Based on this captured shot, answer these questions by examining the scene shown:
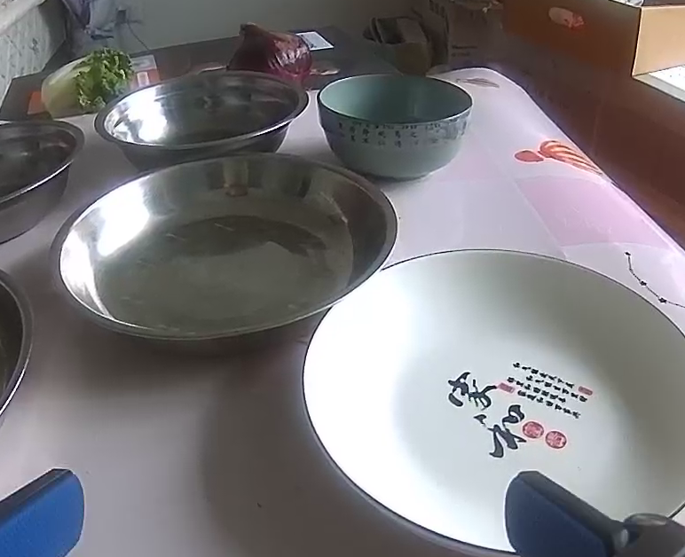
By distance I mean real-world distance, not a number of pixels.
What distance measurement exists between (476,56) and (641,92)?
2.649 ft

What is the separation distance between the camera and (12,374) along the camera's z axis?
0.869ft

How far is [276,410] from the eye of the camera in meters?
0.299

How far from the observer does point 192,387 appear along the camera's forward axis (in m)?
0.310

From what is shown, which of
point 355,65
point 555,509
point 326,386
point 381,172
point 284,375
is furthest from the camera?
point 355,65

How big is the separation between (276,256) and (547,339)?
0.542 ft

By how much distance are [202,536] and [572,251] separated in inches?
11.27

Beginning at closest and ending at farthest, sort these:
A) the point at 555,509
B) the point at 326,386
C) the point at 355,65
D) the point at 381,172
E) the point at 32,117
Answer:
the point at 555,509 → the point at 326,386 → the point at 381,172 → the point at 32,117 → the point at 355,65

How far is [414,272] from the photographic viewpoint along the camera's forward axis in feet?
1.101

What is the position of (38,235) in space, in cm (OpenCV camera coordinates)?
(-21.1, -3.3, 43.1)

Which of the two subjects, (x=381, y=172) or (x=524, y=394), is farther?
(x=381, y=172)

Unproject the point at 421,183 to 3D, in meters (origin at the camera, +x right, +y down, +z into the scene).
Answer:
(0.058, -0.070, 0.482)

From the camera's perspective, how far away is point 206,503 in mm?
255

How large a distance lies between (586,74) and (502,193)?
716 mm

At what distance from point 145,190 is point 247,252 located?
8.7cm

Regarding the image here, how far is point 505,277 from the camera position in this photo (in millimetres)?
340

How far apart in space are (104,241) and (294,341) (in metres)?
0.143

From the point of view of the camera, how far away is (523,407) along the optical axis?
0.289m

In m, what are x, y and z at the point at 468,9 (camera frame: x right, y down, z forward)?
(0.329, -0.693, 1.597)

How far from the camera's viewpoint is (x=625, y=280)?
38.2 cm

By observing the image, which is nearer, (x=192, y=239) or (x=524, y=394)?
(x=524, y=394)

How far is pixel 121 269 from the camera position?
1.264 feet

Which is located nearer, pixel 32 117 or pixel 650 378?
pixel 650 378
